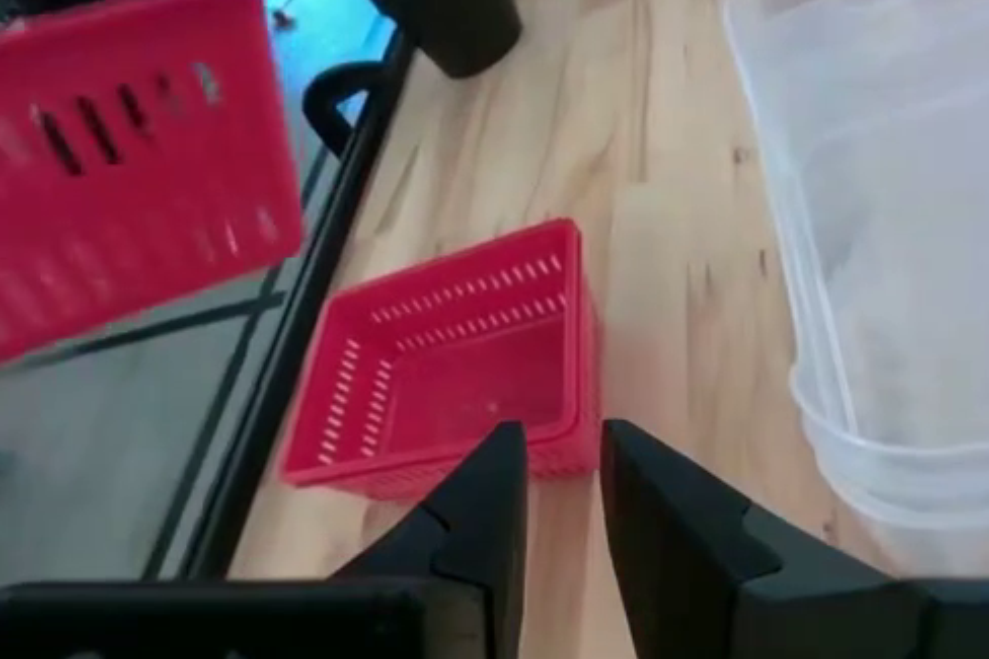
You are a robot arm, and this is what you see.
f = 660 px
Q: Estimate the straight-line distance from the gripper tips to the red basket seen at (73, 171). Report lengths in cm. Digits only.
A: 9.8
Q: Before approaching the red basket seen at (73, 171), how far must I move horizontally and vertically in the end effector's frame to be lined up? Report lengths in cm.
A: left: 8.5 / up: 4.4
